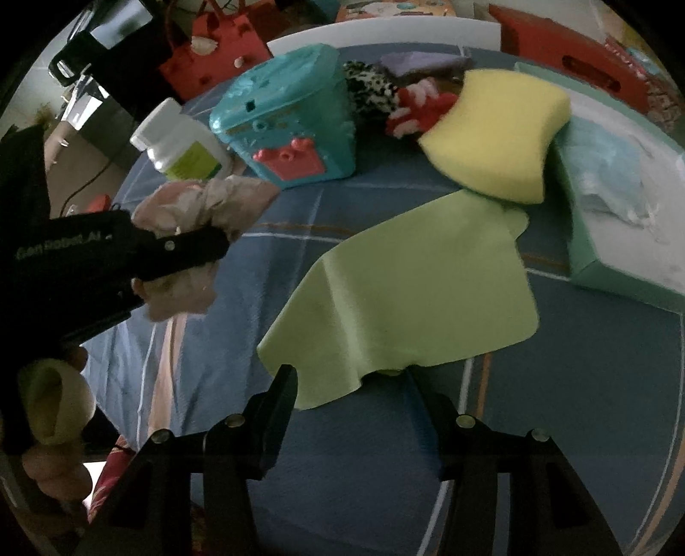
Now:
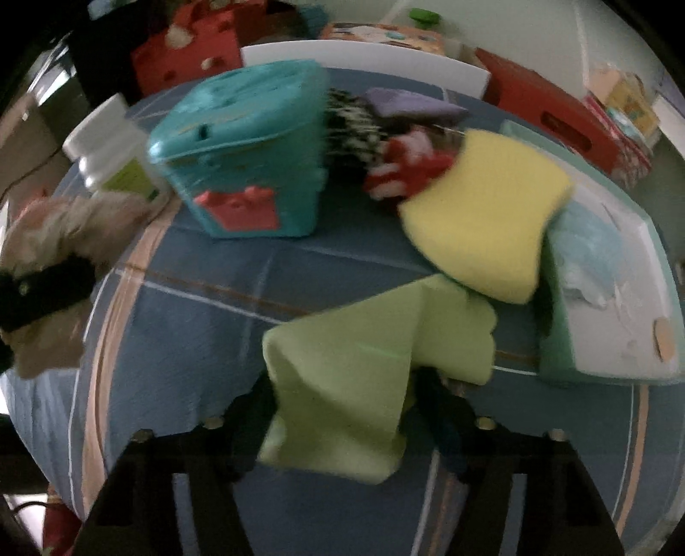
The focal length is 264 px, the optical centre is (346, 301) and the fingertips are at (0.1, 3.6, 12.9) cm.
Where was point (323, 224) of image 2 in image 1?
[362, 165]
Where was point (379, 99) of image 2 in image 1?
[392, 62]
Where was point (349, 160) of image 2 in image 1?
[376, 114]
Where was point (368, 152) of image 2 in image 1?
[387, 104]
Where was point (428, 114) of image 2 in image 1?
[438, 67]
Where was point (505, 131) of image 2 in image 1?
[515, 71]
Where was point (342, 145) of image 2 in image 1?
[366, 103]
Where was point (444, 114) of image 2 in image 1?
[453, 65]
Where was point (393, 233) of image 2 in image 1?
[422, 165]
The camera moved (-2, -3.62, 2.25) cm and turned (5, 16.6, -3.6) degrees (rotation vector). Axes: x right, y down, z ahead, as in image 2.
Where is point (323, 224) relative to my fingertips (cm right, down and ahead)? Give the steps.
Same point in image 1: (362, 165)
Lens distortion: too large to triangulate
Depth by eye ≈ 15.2 cm
Right of the camera ≈ -1.4 cm
Down from the camera ≈ -4.6 cm
From the fingertips = (right, down, depth) - fingertips = (-1.4, -4.6, 15.2) - (0.1, 3.6, 12.9) = (-1.5, -8.2, 2.3) cm
Between the fingers? no
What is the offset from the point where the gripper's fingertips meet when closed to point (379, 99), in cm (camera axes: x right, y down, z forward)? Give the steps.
Same point in image 1: (392, 62)
Lens distortion: too large to triangulate
Depth by eye ≈ 15.1 cm
Right of the camera ≈ 2.5 cm
Down from the camera ≈ -15.0 cm
From the fingertips = (right, down, depth) - fingertips = (2.5, -15.0, 15.1) - (0.1, 3.6, 12.9) = (2.4, -18.6, 2.2) cm
Between the fingers? no
